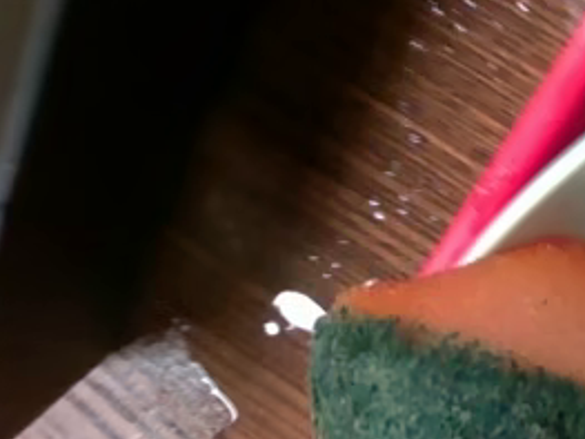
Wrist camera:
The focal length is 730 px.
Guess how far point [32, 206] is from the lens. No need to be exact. 8 cm
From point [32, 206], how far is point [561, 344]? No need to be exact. 6 cm
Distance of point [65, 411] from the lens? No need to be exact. 15 cm
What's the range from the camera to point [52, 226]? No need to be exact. 9 cm
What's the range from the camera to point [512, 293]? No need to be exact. 8 cm
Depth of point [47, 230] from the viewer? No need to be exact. 9 cm
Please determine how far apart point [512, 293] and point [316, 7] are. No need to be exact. 5 cm
